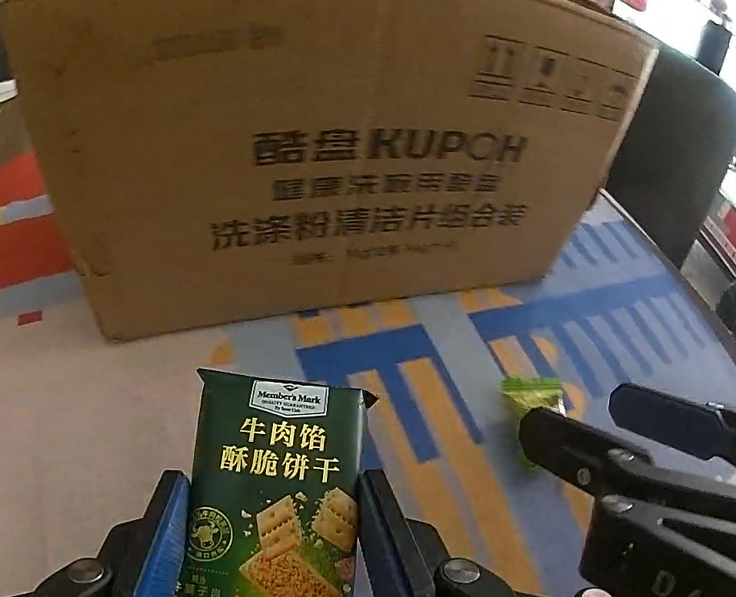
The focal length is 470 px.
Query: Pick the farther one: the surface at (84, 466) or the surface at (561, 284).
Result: the surface at (561, 284)
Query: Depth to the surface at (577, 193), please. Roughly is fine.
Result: roughly 8 inches
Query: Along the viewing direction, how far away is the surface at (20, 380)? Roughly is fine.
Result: roughly 6 inches
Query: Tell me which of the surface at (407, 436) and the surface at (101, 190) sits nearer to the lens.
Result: the surface at (101, 190)
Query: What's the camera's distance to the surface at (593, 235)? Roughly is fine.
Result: roughly 12 inches
